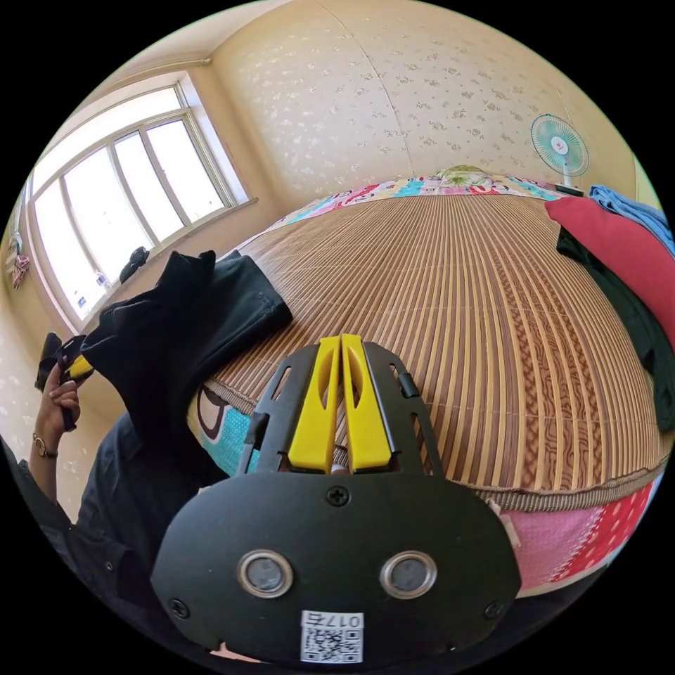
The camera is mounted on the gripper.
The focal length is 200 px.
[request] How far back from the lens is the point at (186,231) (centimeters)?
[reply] 145 cm
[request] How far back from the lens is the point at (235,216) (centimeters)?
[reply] 168 cm
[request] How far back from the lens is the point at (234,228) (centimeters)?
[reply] 172 cm
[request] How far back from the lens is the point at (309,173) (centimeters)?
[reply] 156 cm
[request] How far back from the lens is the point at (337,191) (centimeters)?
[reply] 164 cm
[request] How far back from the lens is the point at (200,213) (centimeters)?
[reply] 158 cm
